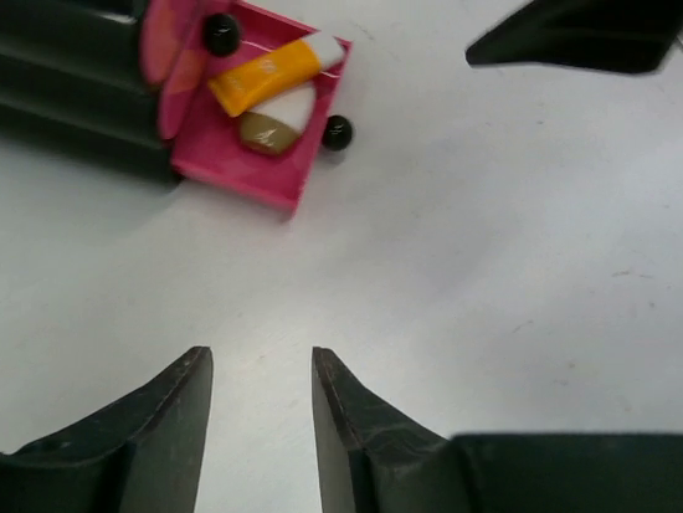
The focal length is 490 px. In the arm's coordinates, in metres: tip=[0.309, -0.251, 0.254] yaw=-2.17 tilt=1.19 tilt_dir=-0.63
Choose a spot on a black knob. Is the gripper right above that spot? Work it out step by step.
Black knob: at (221, 31)
Where the gripper would land: (245, 416)
Offset right in the picture ~ -0.025 m
Offset up in the picture ~ 0.260 m
Picture right, in the arm's axes = (cos(yaw), sin(yaw)) = (cos(-2.17), sin(-2.17)) = (-0.564, -0.826)
Picture up, in the arm's axes = (-sin(yaw), cos(yaw)) = (0.826, -0.564)
Move = offset right * picture right + offset up * picture up = -0.025 * (-0.564, -0.826) + 0.260 * (0.826, -0.564) = (0.229, -0.126) m
New position = tip + move = (0.309, -0.251) + (0.229, -0.126) = (0.538, -0.377) m
Distance to move = sqrt(0.229**2 + (-0.126)**2) = 0.261 m
Lined up (within 0.02 m)? 0.261 >= 0.02, so no
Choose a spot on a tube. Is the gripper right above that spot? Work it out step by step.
Tube: at (241, 87)
Where the gripper would land: (245, 416)
Offset right in the picture ~ -0.010 m
Offset up in the picture ~ 0.255 m
Picture right, in the arm's axes = (cos(yaw), sin(yaw)) = (cos(-2.17), sin(-2.17)) = (-0.564, -0.826)
Picture up, in the arm's axes = (-sin(yaw), cos(yaw)) = (0.826, -0.564)
Move = offset right * picture right + offset up * picture up = -0.010 * (-0.564, -0.826) + 0.255 * (0.826, -0.564) = (0.216, -0.136) m
New position = tip + move = (0.309, -0.251) + (0.216, -0.136) = (0.525, -0.387) m
Distance to move = sqrt(0.216**2 + (-0.136)**2) = 0.255 m
Lined up (within 0.02 m)? 0.255 >= 0.02, so no
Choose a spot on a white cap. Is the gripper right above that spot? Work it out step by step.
White cap: at (327, 49)
Where the gripper would land: (245, 416)
Offset right in the picture ~ 0.060 m
Offset up in the picture ~ 0.298 m
Picture right, in the arm's axes = (cos(yaw), sin(yaw)) = (cos(-2.17), sin(-2.17)) = (-0.564, -0.826)
Picture up, in the arm's axes = (-sin(yaw), cos(yaw)) = (0.826, -0.564)
Move = offset right * picture right + offset up * picture up = 0.060 * (-0.564, -0.826) + 0.298 * (0.826, -0.564) = (0.212, -0.218) m
New position = tip + move = (0.309, -0.251) + (0.212, -0.218) = (0.521, -0.469) m
Distance to move = sqrt(0.212**2 + (-0.218)**2) = 0.304 m
Lined up (within 0.02 m)? 0.304 >= 0.02, so no
